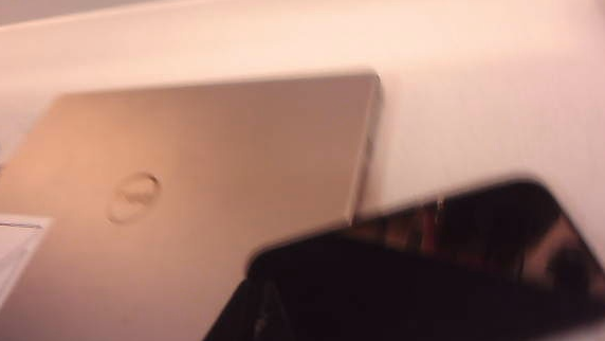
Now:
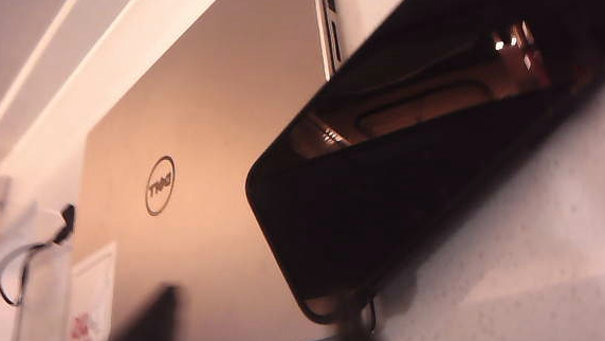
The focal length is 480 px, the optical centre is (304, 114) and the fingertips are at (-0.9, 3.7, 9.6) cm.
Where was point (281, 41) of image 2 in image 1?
[317, 155]
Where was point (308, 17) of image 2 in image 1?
[349, 153]
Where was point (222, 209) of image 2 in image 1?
[198, 261]
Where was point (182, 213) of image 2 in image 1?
[149, 239]
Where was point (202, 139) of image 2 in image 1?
[202, 186]
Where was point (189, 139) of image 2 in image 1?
[189, 177]
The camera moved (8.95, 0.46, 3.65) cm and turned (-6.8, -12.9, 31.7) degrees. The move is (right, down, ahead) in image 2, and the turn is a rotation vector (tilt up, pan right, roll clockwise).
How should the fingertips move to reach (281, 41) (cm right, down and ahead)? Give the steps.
Match in image 1: (317, 155)
Lens distortion: small
Corrected for the turn = (317, 155) rotated by (6.8, 12.9, -31.7) degrees = (427, 58)
Shift in x = 427 - 281 = 146 px
Pixels from centre = 427 - 304 = 123 px
Depth = (focal length × move right - pixels from centre × move ahead) / shift = (480 × 8.95 - 123 × 3.65) / 146 = (4296 - 448.95) / 146 = 3847.05 / 146 = 26.3 cm
Right of the camera = (x - centre x) × depth / focal length = (281 - 304) × 26.3 / 480 = -1.3 cm
Down from the camera = (y - centre y) × depth / focal length = (41 - 114) × 26.3 / 480 = -4.0 cm
Offset = (right, down, depth) - fingertips = (-1.3, -4.0, 26.3) - (-0.9, 3.7, 9.6) = (-0.4, -7.7, 16.7) cm
Would the fingertips close on that exact spot? no
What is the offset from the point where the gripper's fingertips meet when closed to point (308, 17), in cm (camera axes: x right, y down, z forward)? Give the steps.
Match in image 1: (349, 153)
Lens distortion: small
Corrected for the turn = (349, 153) rotated by (6.8, 12.9, -31.7) degrees = (456, 38)
Shift in x = 456 - 308 = 148 px
Pixels from centre = 456 - 304 = 152 px
Depth = (focal length × move right - pixels from centre × move ahead) / shift = (480 × 8.95 - 152 × 3.65) / 148 = (4296 - 554.8) / 148 = 3741.2 / 148 = 25.3 cm
Right of the camera = (x - centre x) × depth / focal length = (308 - 304) × 25.3 / 480 = 0.2 cm
Down from the camera = (y - centre y) × depth / focal length = (17 - 114) × 25.3 / 480 = -5.1 cm
Offset = (right, down, depth) - fingertips = (0.2, -5.1, 25.3) - (-0.9, 3.7, 9.6) = (1.1, -8.8, 15.7) cm
Would the fingertips close on that exact spot? no
